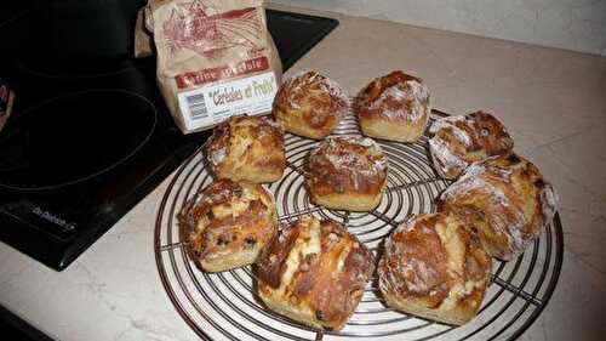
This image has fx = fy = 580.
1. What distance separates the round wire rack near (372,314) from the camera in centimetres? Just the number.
44.9
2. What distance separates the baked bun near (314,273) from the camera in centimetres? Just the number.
42.0
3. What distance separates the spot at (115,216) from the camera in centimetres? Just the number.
50.7
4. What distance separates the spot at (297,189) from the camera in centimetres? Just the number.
54.4
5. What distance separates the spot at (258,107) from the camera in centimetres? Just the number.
60.7
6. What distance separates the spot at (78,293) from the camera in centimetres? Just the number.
46.2
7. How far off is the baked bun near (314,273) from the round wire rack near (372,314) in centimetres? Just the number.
6.5
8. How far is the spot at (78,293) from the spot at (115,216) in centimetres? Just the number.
7.5
